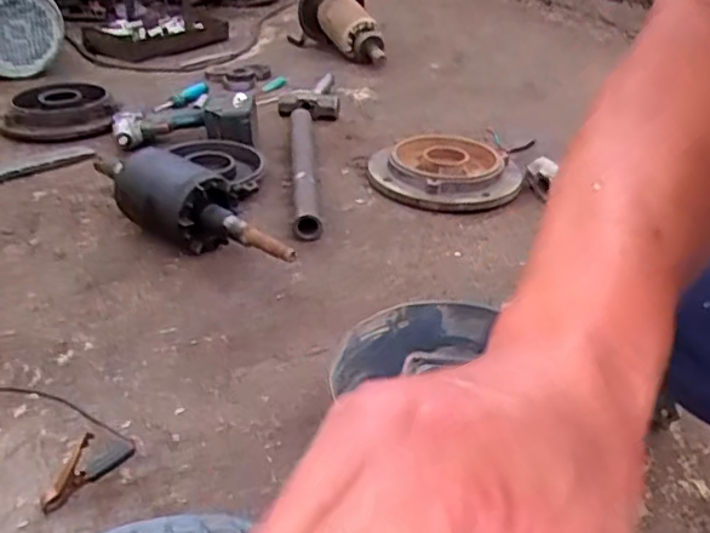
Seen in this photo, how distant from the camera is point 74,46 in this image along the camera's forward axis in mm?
1780

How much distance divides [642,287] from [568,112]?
45.65 inches

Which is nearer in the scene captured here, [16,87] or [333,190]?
[333,190]

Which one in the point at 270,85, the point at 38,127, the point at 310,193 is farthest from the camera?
the point at 270,85

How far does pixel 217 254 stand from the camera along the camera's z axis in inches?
36.53

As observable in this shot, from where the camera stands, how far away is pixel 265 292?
0.867 metres

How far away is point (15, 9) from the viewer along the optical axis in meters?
1.508

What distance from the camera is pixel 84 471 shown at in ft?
1.948

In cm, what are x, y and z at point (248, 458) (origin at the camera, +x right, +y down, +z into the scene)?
(-9.4, 17.1, 63.2)

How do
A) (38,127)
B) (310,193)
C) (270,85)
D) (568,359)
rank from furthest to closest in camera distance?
(270,85) → (38,127) → (310,193) → (568,359)

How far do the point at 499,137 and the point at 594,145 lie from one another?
3.077ft

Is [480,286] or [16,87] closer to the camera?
[480,286]

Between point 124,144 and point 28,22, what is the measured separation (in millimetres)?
575

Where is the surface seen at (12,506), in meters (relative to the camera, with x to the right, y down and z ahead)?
(-0.283, 0.199, 0.589)

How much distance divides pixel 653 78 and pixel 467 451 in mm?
223

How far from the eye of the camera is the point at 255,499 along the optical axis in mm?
601

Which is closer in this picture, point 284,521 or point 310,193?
point 284,521

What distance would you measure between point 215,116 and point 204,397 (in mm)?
602

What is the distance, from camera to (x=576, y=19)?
5.890 ft

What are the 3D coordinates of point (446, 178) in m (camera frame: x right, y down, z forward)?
(0.136, -0.131, 1.057)

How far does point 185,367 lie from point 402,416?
600 mm

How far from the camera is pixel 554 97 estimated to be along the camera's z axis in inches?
53.64

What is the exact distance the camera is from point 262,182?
1072 millimetres
